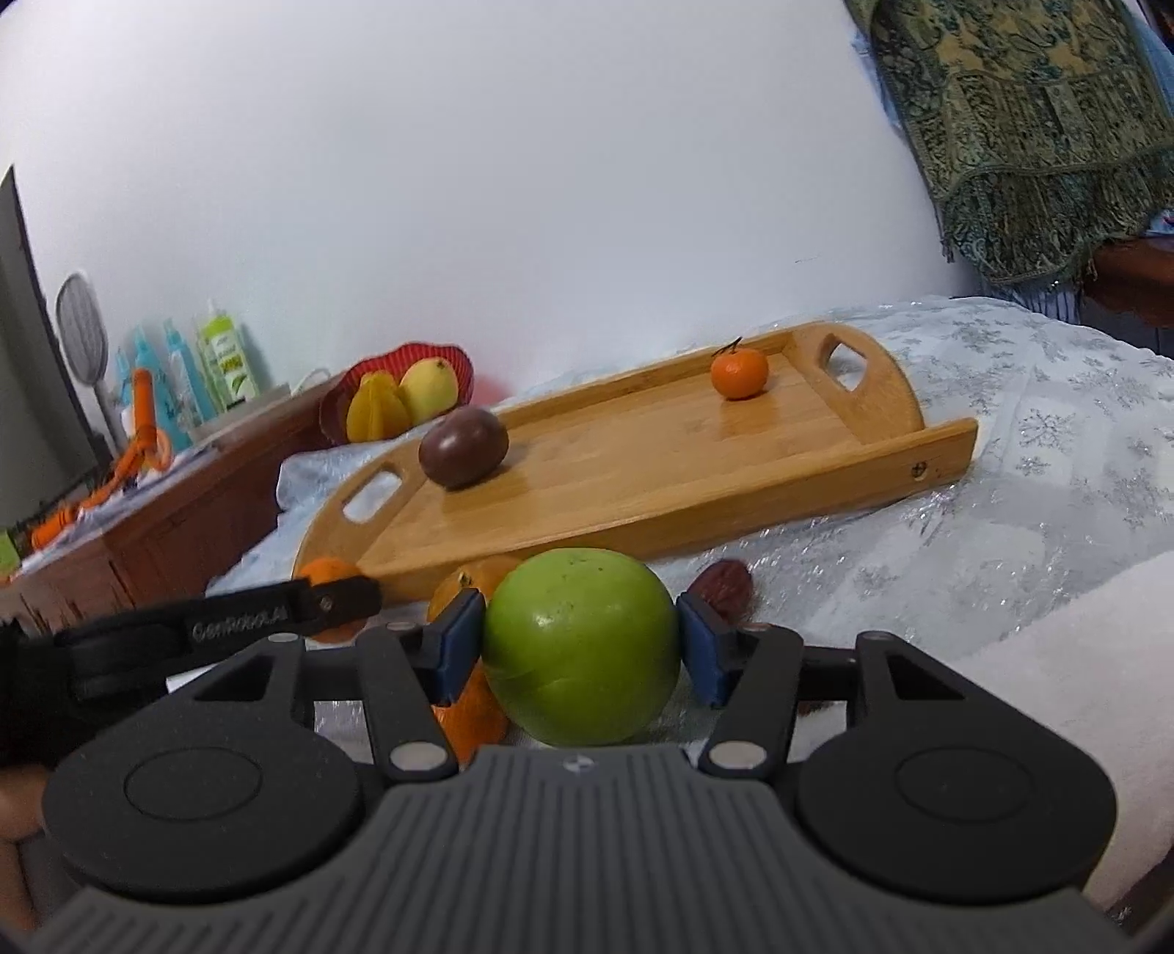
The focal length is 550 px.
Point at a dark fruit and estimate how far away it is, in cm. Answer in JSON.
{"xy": [467, 445], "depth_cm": 37.3}
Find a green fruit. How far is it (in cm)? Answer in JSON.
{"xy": [580, 654], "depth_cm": 11.4}
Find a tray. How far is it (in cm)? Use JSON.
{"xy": [642, 465], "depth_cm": 31.6}
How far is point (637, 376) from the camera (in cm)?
45.3
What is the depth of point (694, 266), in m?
0.72
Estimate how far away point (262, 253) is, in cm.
79.5
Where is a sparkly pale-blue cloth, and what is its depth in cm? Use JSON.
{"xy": [1017, 365], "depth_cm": 27.1}
